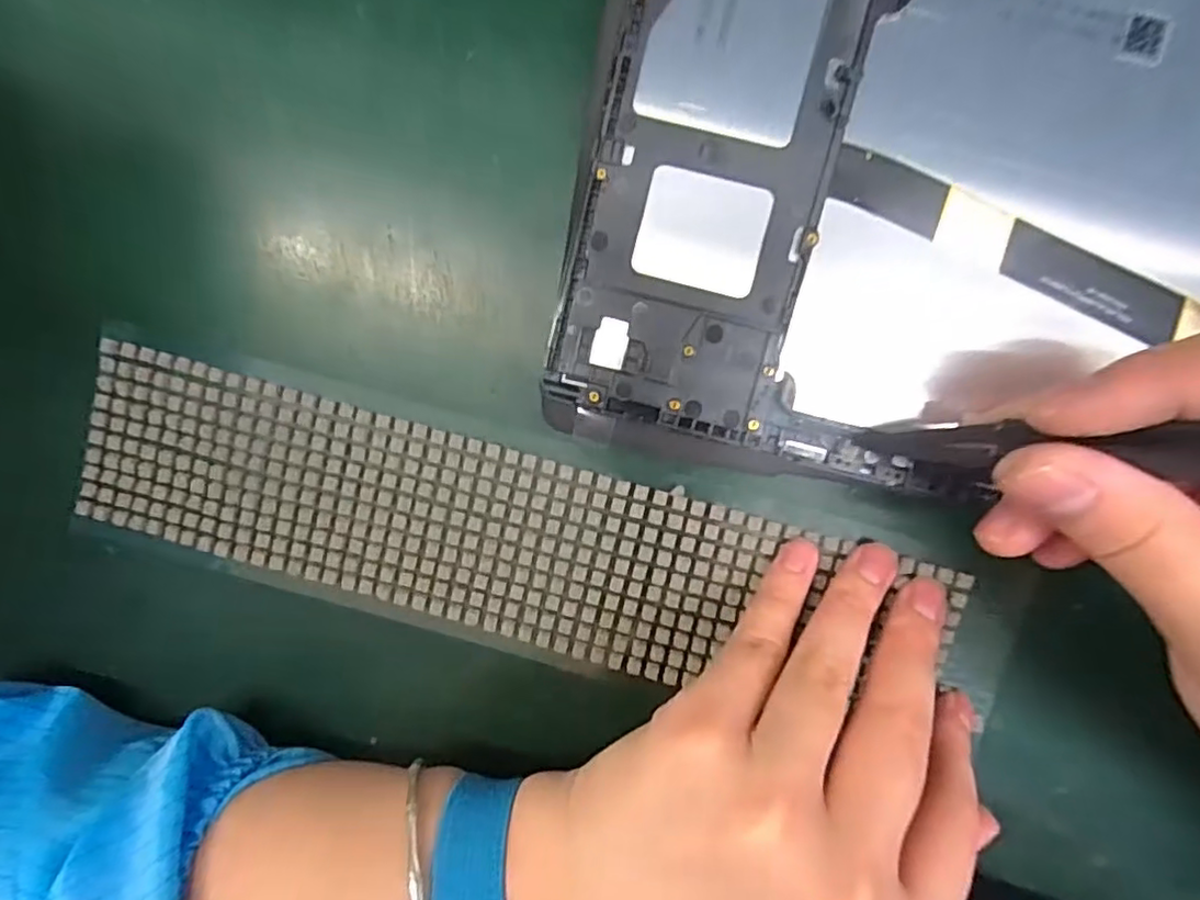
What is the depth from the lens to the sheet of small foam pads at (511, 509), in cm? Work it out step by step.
Opposite edges: (90, 407), (816, 605)
Real size across the line of sight ~ 23.9 cm
Size in pixels = sqrt((816 - 90)**2 + (605 - 407)**2) = 753 px
Focal length ~ 660 px
Distance = focal length * real size / size in pixels = 660 * 23.9 / 753 = 20.9 cm
